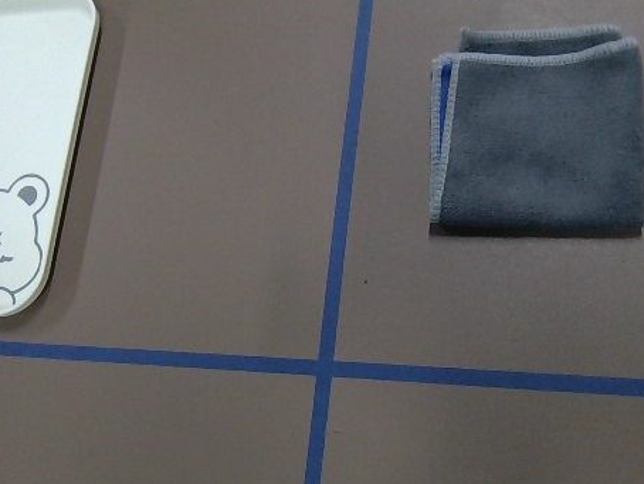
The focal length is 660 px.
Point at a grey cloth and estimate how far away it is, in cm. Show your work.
Position in the image: (536, 110)
Edge pixels: (431, 129), (643, 129)
Apparent size = 643 - 431 = 212 px
Physical size ≈ 12.8 cm
Depth = focal length × physical size / apparent size = 660 × 12.8 / 212 = 39.8 cm
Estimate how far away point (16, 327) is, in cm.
46.1
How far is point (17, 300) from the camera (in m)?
0.463
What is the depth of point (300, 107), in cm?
45.9
